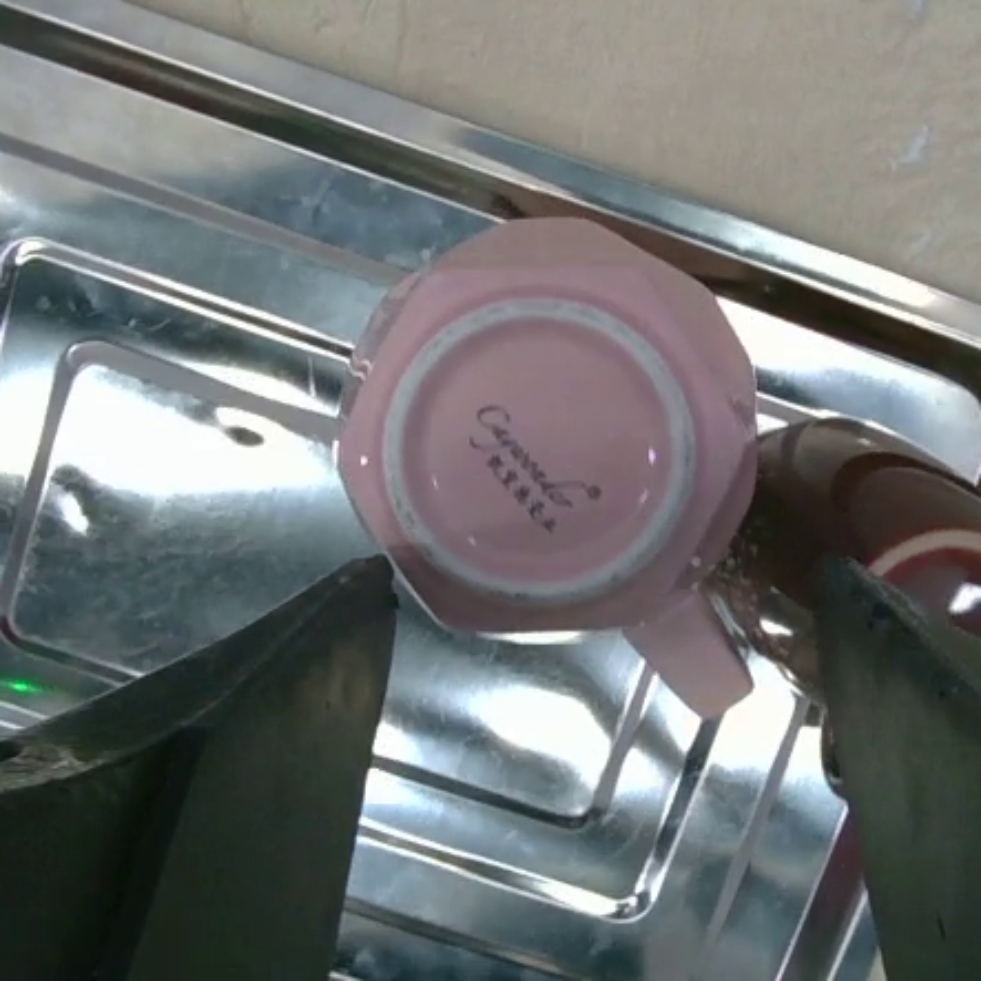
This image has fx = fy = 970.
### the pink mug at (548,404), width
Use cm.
6.6 cm

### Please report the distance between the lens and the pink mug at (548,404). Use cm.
14.6 cm

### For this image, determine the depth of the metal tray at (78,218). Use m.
0.250 m

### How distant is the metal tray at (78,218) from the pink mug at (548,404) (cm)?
17.5 cm

